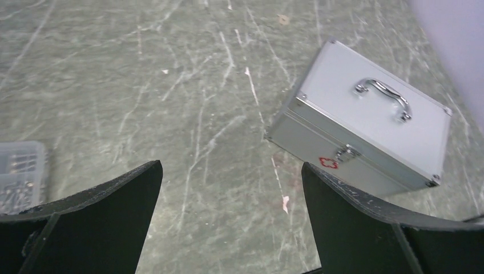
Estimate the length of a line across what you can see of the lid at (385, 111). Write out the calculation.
Physical size ≈ 24.8 cm
Edge pixels: (312, 67), (444, 147)
Apparent size = √((444 − 312)² + (147 − 67)²) = 154 px
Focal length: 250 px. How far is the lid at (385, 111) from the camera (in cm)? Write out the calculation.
Depth = focal length × physical size / apparent size = 250 × 24.8 / 154 = 40.3 cm
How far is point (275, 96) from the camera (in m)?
0.549
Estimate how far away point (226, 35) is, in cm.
58.3
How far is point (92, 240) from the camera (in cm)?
8.0
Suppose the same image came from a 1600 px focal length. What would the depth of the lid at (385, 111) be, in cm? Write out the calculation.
Depth = focal length × physical size / apparent size = 1600 × 24.8 / 154 = 257.7 cm
